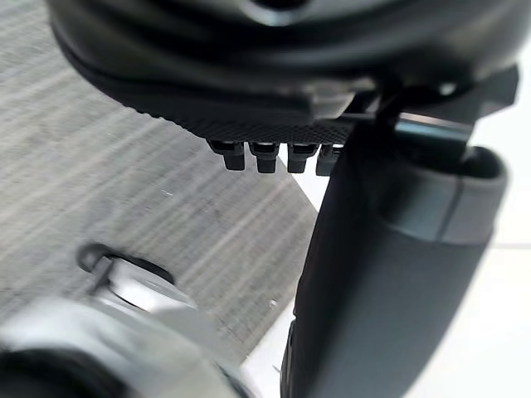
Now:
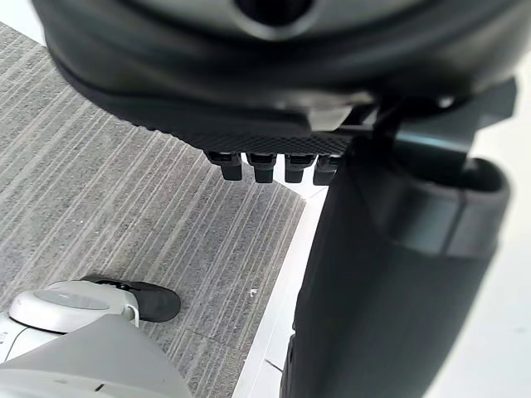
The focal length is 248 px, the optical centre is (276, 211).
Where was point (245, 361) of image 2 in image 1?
[247, 357]
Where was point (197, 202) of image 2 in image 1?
[259, 212]
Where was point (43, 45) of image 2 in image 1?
hidden
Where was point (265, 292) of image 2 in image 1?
[281, 306]
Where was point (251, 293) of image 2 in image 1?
[271, 303]
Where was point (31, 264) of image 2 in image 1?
[119, 214]
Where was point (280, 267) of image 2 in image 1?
hidden
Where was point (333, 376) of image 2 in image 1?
on the gripper
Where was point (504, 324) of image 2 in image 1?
out of view
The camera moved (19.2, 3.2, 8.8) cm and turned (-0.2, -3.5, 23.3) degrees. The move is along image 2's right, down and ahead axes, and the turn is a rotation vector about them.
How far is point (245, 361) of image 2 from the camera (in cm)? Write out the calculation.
Match in image 1: (247, 357)
Lens distortion: small
With the camera's turn undone = (247, 357) rotated by (0.2, 3.5, -23.3) degrees = (322, 353)
Shift in x = 322 − 245 = 77 px
Pixels from centre = 322 − 276 = 46 px
Depth = (focal length × move right − pixels from centre × move ahead) / shift = (248 × 19.2 − 46 × 8.8) / 77 = (4761.6 − 404.8) / 77 = 4356.8 / 77 = 56.6 cm
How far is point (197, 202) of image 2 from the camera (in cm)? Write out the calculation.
Match in image 1: (259, 212)
Lens distortion: small
With the camera's turn undone = (259, 212) rotated by (0.2, 3.5, -23.3) degrees = (275, 215)
Shift in x = 275 − 197 = 78 px
Pixels from centre = 275 − 276 = -1 px
Depth = (focal length × move right − pixels from centre × move ahead) / shift = (248 × 19.2 − (-1) × 8.8) / 78 = (4761.6 − (-8.8)) / 78 = 4770.4 / 78 = 61.2 cm
